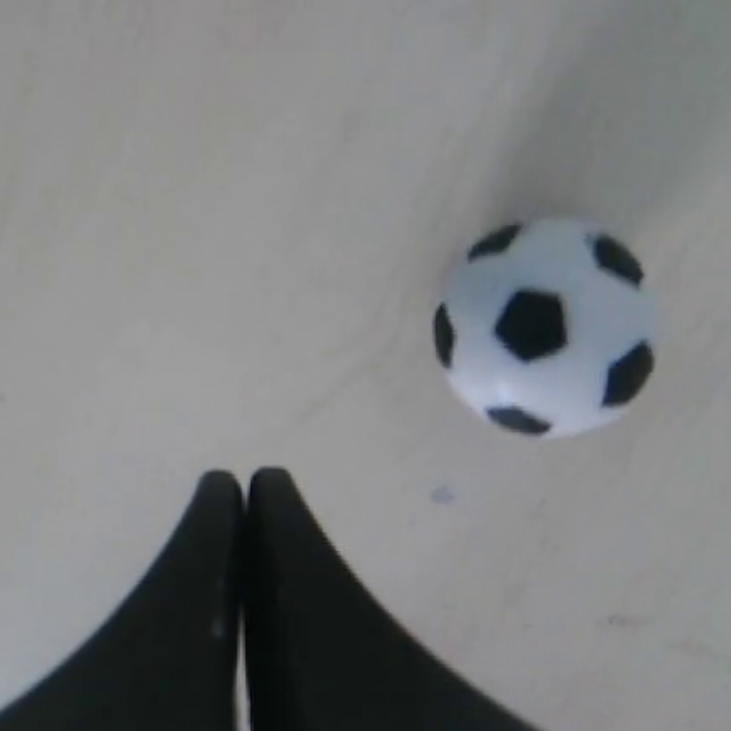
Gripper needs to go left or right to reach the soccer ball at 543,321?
The answer is right.

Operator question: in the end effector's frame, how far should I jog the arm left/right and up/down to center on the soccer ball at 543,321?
You'd move 44 mm right and 28 mm up.

